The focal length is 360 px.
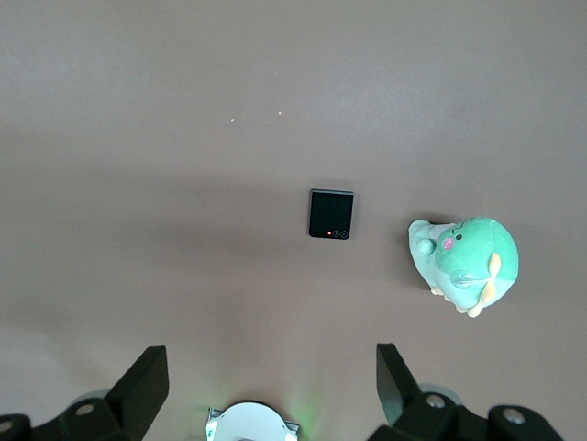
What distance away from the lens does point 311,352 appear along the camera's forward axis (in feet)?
2.243

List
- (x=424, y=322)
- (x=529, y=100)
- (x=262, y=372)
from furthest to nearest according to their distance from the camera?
(x=262, y=372) > (x=424, y=322) > (x=529, y=100)

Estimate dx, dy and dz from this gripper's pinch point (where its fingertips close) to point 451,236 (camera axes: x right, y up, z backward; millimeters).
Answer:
(221, 40, -313)

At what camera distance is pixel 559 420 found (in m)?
0.680

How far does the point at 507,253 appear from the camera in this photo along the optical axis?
440mm

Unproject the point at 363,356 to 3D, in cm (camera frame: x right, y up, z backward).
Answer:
(13.0, -25.8, -67.8)

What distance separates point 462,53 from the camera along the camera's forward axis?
54.8 cm

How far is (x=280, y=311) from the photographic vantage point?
66.9cm

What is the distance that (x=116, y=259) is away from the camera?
667 millimetres

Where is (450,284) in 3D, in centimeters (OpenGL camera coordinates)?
(20.6, -8.3, -47.0)

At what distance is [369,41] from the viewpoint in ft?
1.815

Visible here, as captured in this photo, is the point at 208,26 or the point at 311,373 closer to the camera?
the point at 208,26

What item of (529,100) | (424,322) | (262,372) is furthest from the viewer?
(262,372)

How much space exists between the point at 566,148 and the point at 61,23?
2.781 ft

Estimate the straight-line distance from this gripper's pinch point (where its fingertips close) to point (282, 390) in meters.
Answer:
0.612

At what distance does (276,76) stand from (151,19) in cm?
22.0

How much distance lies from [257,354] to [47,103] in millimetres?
590

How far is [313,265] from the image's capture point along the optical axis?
25.33 inches

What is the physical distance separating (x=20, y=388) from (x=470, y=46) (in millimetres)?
1081

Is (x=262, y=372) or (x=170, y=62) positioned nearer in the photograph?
(x=170, y=62)

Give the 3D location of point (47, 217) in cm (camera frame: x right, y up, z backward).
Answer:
(-46.4, 0.9, -65.7)

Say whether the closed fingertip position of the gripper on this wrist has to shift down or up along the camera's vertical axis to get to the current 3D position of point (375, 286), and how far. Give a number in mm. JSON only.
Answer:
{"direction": "down", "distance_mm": 57}

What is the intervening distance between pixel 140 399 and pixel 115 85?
0.608m

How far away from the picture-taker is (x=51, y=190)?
0.644 metres

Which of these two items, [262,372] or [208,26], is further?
[262,372]

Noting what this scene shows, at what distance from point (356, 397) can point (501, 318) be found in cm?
31.3

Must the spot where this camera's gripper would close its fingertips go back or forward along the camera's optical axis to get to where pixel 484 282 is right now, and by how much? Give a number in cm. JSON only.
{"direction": "forward", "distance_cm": 28.0}
